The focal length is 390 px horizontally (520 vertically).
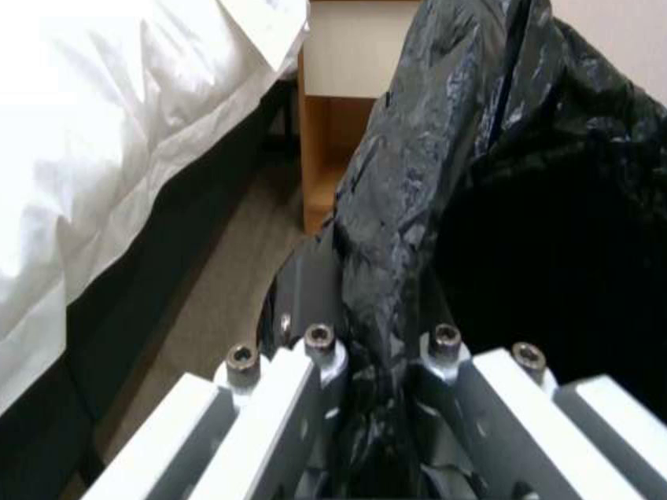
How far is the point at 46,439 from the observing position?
0.350 m

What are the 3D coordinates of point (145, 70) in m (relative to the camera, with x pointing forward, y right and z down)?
(0.393, -0.198, -0.142)

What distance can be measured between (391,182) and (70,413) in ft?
1.369

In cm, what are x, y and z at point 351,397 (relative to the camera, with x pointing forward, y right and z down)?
(9.7, 0.4, 2.8)

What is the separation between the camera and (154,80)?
1.348 feet

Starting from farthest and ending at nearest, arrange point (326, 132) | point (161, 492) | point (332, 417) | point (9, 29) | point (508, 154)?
point (326, 132)
point (9, 29)
point (508, 154)
point (332, 417)
point (161, 492)

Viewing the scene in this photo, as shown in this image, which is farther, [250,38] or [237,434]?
[250,38]

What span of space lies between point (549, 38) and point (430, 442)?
13.0 cm

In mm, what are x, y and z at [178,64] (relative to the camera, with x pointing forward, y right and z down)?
(445, -183, -165)

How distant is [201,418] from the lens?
77 millimetres

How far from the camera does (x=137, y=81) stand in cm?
37.5

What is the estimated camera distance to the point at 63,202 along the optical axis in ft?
0.899

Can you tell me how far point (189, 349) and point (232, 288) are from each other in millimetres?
159

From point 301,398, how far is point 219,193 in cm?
67.2

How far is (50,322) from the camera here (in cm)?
27.5

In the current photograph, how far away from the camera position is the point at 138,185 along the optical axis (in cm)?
38.8

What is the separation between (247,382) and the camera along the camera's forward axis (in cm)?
9.2

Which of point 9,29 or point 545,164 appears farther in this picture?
point 9,29

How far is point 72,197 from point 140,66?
15.0cm

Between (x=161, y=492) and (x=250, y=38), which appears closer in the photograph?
(x=161, y=492)

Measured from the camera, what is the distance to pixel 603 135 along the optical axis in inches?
6.97

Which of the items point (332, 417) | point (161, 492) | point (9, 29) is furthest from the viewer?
point (9, 29)

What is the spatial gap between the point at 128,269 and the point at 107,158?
16.0 cm
